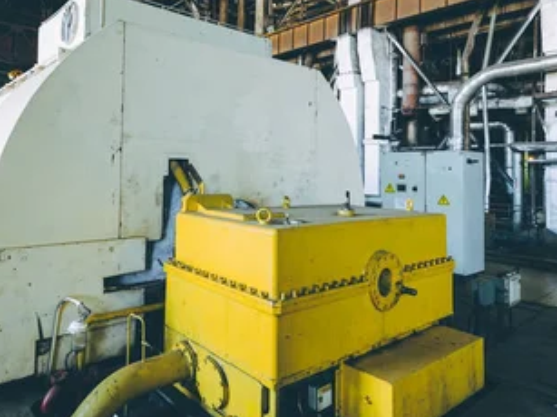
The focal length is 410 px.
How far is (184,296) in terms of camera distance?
2813 millimetres

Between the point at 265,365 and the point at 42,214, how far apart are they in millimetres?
1747

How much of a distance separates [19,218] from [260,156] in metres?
2.23

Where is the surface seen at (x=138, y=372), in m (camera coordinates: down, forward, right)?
(0.95, 2.49, -0.85)

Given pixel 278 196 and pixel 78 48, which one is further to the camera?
pixel 278 196

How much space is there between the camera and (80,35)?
3217mm

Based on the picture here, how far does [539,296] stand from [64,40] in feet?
20.8

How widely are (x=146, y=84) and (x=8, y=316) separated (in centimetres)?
191

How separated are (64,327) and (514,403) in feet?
10.2

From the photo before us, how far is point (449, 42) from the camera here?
1215cm

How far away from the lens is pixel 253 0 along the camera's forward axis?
14247mm

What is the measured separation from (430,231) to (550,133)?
6.77m

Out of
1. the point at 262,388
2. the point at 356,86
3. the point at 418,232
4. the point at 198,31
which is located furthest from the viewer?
the point at 356,86

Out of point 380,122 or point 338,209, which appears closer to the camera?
point 338,209

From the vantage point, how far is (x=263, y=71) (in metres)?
3.96

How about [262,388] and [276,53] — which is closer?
[262,388]

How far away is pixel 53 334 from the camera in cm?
279

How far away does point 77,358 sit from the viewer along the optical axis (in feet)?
9.33

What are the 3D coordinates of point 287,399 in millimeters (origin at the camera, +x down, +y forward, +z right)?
(1086, 2646, 6)

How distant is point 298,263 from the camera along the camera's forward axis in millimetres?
2324

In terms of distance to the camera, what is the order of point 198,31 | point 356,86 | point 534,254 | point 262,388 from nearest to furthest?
1. point 262,388
2. point 198,31
3. point 534,254
4. point 356,86

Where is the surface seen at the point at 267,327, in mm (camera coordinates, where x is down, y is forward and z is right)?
(584, 2242, -90)

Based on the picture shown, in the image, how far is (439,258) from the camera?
135 inches
